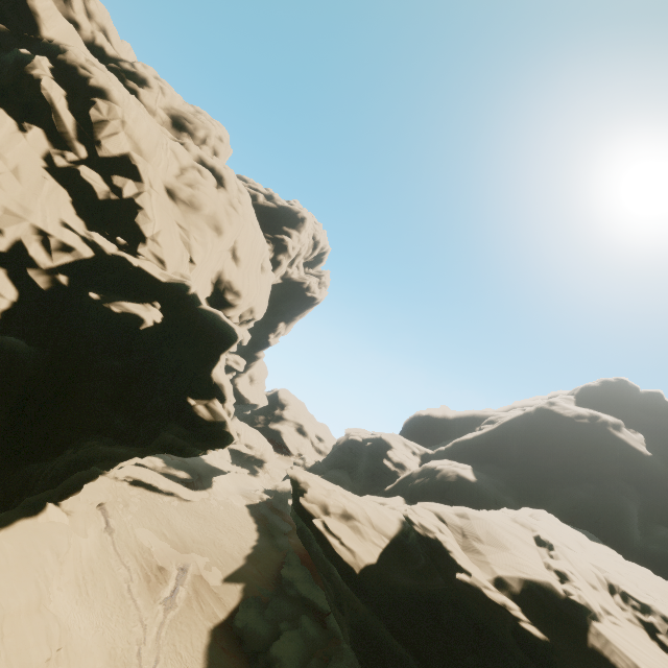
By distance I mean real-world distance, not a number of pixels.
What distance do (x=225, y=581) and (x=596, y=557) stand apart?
3255 centimetres

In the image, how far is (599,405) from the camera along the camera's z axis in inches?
2153

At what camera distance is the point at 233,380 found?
220ft

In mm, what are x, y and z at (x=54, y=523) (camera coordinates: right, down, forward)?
(-22688, 15394, 27141)

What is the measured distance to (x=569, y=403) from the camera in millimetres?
54156

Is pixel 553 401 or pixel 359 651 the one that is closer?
pixel 359 651

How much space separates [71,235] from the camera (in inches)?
562

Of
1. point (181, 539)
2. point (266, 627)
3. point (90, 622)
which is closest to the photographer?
point (90, 622)

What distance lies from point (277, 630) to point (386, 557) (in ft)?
63.6

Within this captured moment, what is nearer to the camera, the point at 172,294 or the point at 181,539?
the point at 172,294

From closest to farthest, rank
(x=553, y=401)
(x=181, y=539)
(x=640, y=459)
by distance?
(x=181, y=539) < (x=640, y=459) < (x=553, y=401)

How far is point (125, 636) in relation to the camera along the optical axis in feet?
82.7

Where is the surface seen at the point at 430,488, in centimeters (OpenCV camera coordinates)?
(1224, 1965, 4234)

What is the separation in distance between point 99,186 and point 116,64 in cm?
2297

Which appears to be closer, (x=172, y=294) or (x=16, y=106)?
(x=172, y=294)

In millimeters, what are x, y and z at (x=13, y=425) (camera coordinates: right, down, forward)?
(-12372, 3521, 12875)

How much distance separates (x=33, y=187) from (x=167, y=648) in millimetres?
32807

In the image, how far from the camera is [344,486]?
5294 centimetres

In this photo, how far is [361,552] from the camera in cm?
1866

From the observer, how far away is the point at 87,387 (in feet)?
43.6

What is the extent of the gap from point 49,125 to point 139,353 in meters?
14.6

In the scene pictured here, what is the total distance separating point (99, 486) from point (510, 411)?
65438mm

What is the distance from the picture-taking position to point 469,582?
15.5 metres
